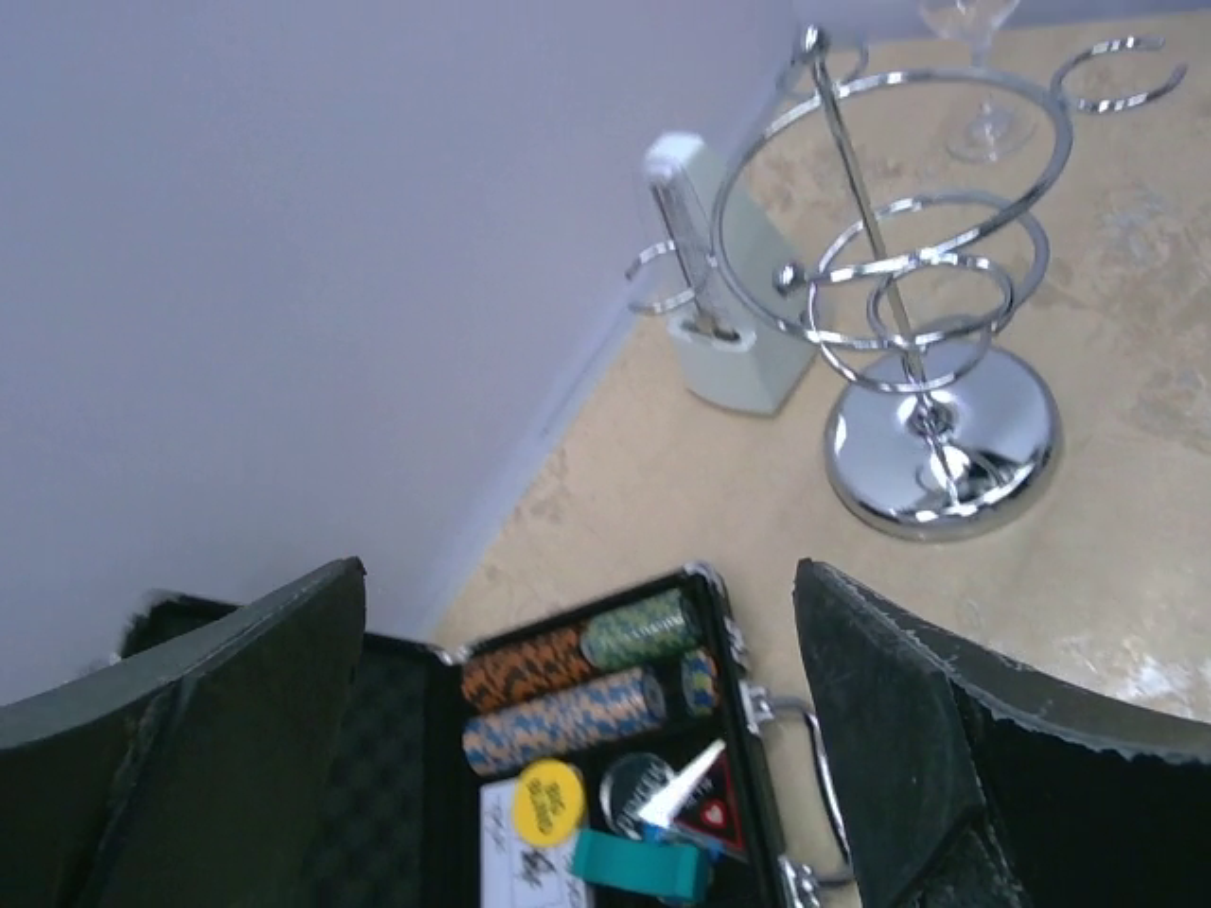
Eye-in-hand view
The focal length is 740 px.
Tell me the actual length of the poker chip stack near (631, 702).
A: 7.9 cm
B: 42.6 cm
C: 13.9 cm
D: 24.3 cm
C: 13.9 cm
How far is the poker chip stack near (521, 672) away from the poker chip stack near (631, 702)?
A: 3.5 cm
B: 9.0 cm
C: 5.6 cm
B: 9.0 cm
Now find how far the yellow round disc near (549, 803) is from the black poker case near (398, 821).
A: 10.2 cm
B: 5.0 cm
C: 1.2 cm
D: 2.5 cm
A: 10.2 cm
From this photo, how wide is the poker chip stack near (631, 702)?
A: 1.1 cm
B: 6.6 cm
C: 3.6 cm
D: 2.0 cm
C: 3.6 cm
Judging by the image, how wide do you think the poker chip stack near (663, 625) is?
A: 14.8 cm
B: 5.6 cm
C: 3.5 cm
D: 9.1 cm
C: 3.5 cm
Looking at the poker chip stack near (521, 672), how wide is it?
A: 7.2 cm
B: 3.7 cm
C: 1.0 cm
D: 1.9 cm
B: 3.7 cm
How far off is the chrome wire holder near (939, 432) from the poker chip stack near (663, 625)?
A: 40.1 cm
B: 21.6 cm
B: 21.6 cm
